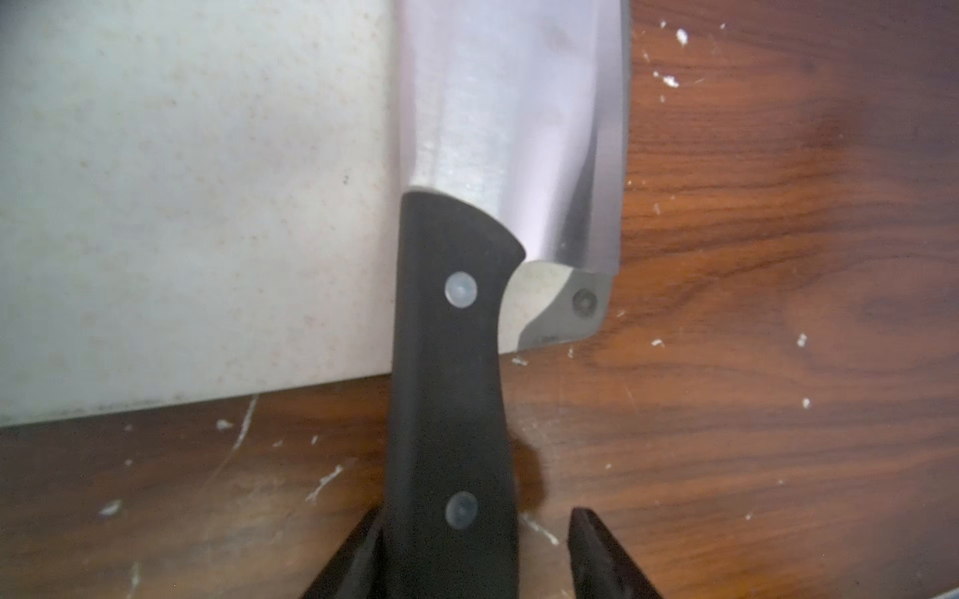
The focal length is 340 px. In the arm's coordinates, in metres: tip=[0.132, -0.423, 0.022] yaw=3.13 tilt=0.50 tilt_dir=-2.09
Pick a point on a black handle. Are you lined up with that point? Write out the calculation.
Black handle: at (451, 493)
Spot straight below the gripper: (473, 495)
Offset right in the image: about -0.011 m
Offset up in the image: about 0.015 m
Image right, in the arm's axes = (cos(yaw), sin(yaw)) = (cos(3.13), sin(3.13)) = (-1.000, 0.012)
Image up, in the arm's axes = (-sin(yaw), cos(yaw)) = (-0.012, -1.000)
Move = offset right * image right + offset up * image up = -0.011 * (-1.000, 0.012) + 0.015 * (-0.012, -1.000) = (0.011, -0.015) m
Goal = tip + move = (0.132, -0.423) + (0.011, -0.015) = (0.143, -0.438) m
Length of the move = sqrt(0.011^2 + (-0.015)^2) = 0.019 m
Lined up (within 0.02 m)? 0.019 < 0.02, so yes
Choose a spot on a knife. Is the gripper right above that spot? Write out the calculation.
Knife: at (514, 73)
Spot straight below the gripper: (473, 495)
Offset right in the image: about 0.009 m
Offset up in the image: about 0.113 m
Image right, in the arm's axes = (cos(yaw), sin(yaw)) = (cos(3.13), sin(3.13)) = (-1.000, 0.012)
Image up, in the arm's axes = (-sin(yaw), cos(yaw)) = (-0.012, -1.000)
Move = offset right * image right + offset up * image up = 0.009 * (-1.000, 0.012) + 0.113 * (-0.012, -1.000) = (-0.010, -0.113) m
Goal = tip + move = (0.132, -0.423) + (-0.010, -0.113) = (0.122, -0.536) m
Length of the move = sqrt((-0.010)^2 + (-0.113)^2) = 0.113 m
Lined up (within 0.02 m)? 0.113 >= 0.02, so no
